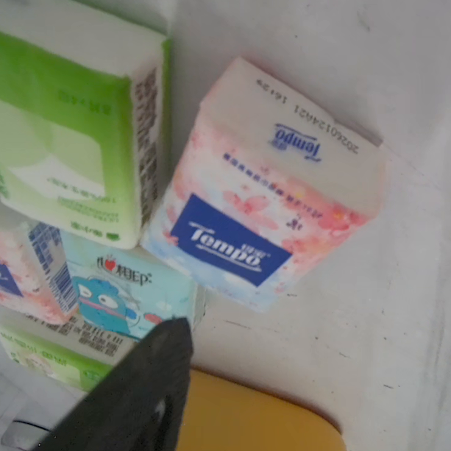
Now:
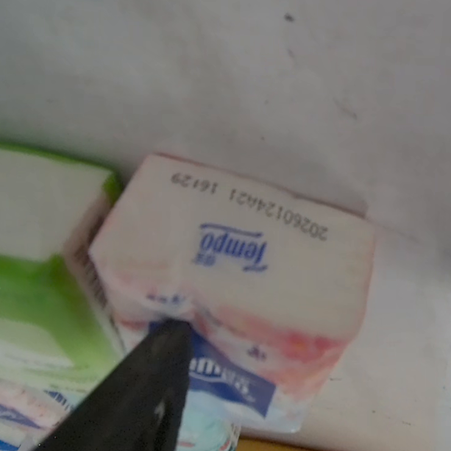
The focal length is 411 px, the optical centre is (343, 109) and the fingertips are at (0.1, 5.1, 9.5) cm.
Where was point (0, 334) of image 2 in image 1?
[58, 150]
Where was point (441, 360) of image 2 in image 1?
[386, 279]
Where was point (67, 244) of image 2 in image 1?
[135, 73]
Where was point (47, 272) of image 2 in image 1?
[118, 88]
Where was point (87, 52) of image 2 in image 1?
out of view
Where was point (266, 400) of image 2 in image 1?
[272, 269]
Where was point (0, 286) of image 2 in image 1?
[81, 92]
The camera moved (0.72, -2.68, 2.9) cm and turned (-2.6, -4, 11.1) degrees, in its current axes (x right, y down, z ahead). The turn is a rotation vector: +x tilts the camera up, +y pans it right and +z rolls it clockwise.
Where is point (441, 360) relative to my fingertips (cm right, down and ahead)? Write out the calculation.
In image 1: (386, 279)
Lens distortion: small
With the camera's turn undone = (386, 279) rotated by (2.6, 4, -11.1) degrees = (444, 246)
Shift in y = 246 - 360 = -114 px
Pixels from centre = 246 - 109 = 137 px
Depth = (focal length * move down - pixels from centre * move ahead) / shift = (411 * (-2.68) - 137 * 2.9) / (-114) = (-1101.48 - 397.3) / (-114) = -1498.78 / (-114) = 13.1 cm
Right of the camera ≈ 3.2 cm
Down from the camera ≈ 7.4 cm
Offset = (right, down, depth) - fingertips = (3.2, 7.4, 13.1) - (0.1, 5.1, 9.5) = (3.1, 2.3, 3.6) cm
Between the fingers? no
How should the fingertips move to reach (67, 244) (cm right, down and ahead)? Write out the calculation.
In image 1: (135, 73)
Lens distortion: small, but non-square pixels can throw off triangulation
Depth by eye ≈ 8.1 cm
Right of the camera ≈ -5.4 cm
Down from the camera ≈ 2.5 cm
Offset = (right, down, depth) - fingertips = (-5.4, 2.5, 8.1) - (0.1, 5.1, 9.5) = (-5.5, -2.6, -1.4) cm
Between the fingers? no
